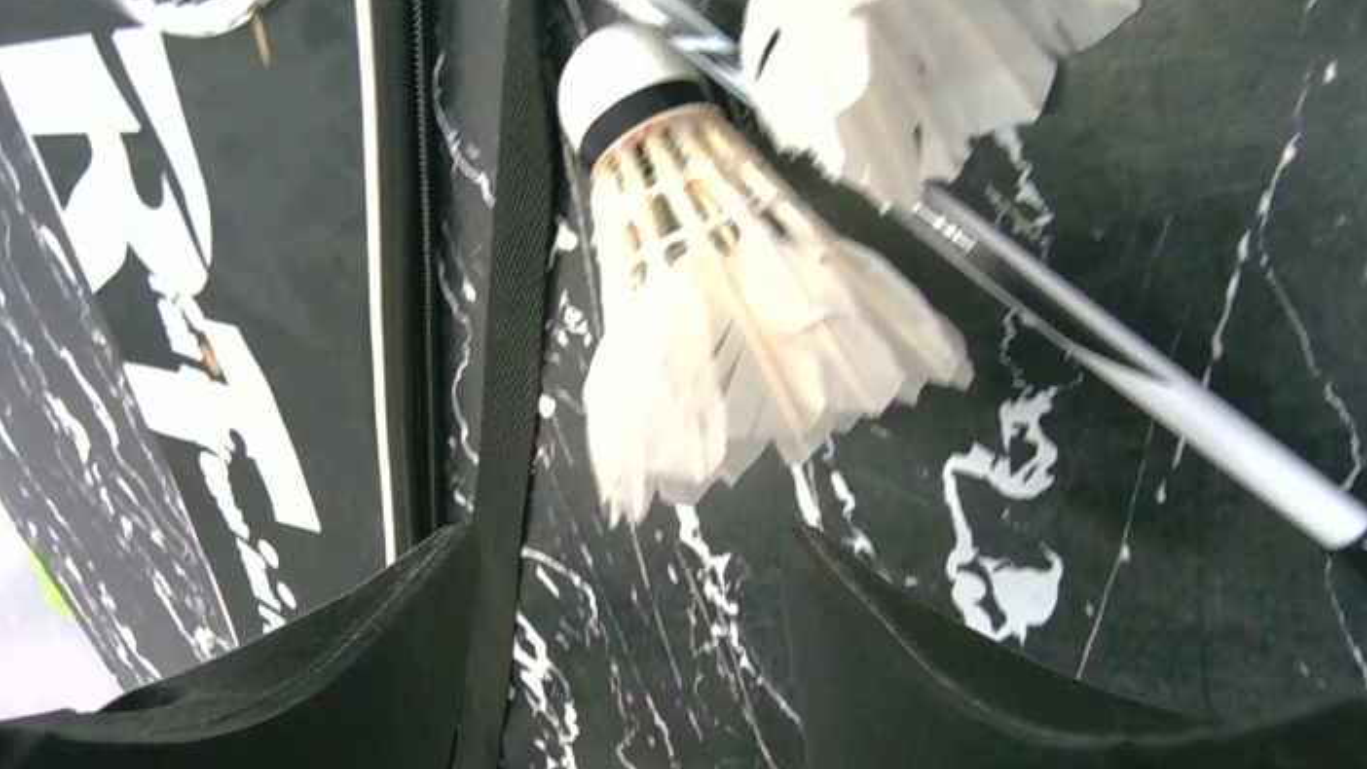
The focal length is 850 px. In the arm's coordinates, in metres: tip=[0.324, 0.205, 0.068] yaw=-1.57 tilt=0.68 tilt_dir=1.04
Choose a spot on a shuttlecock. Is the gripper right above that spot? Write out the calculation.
Shuttlecock: at (727, 331)
Going straight down, the gripper lands at: (770, 425)
Gap right in the picture ≈ 0.017 m (measured parallel to the ground, though from here the point appears left of the landing spot)
Gap up in the picture ≈ 0.046 m
Picture right, in the arm's axes = (cos(yaw), sin(yaw)) = (cos(-1.57), sin(-1.57)) = (0.001, -1.000)
Picture up, in the arm's axes = (-sin(yaw), cos(yaw)) = (1.000, 0.001)
Move = gap right * picture right + gap up * picture up = 0.017 * (0.001, -1.000) + 0.046 * (1.000, 0.001) = (0.046, -0.017) m
Goal = tip + move = (0.324, 0.205) + (0.046, -0.017) = (0.370, 0.188) m
Length of the move = sqrt(0.046^2 + (-0.017)^2) = 0.049 m
Lined up (within 0.02 m)? 0.049 >= 0.02, so no
